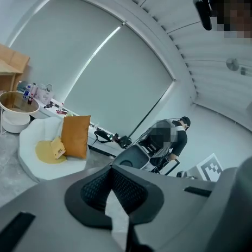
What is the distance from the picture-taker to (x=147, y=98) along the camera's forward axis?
6.321ft

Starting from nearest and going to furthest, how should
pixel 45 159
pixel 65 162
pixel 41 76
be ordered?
pixel 45 159, pixel 65 162, pixel 41 76

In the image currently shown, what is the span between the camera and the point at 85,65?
113.1cm

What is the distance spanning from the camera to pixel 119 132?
2080mm

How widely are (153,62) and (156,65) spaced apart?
8.7 centimetres

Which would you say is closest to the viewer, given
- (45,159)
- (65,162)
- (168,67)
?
(45,159)

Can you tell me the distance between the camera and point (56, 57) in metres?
0.841

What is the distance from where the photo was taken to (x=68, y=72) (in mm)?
1063

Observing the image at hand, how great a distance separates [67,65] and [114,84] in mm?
944

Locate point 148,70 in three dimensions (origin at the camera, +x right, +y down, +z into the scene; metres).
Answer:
(0.531, -1.196, 1.613)

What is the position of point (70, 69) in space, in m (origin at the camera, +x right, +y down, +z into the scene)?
(-0.925, -1.012, 1.059)

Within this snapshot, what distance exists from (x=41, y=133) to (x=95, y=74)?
1296mm

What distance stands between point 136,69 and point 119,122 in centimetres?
120.6

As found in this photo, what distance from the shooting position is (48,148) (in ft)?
2.272

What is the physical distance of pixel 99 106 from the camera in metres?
1.566

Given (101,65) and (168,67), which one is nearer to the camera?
(101,65)

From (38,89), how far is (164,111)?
258.1cm

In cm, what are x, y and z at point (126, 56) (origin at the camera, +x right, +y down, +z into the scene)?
(7.5, -133.2, 131.7)

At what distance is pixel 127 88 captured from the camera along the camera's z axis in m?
1.633

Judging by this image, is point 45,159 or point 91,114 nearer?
point 45,159

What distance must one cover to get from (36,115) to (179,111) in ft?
10.202

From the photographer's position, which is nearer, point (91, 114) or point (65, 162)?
point (65, 162)

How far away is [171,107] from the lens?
1.927 m
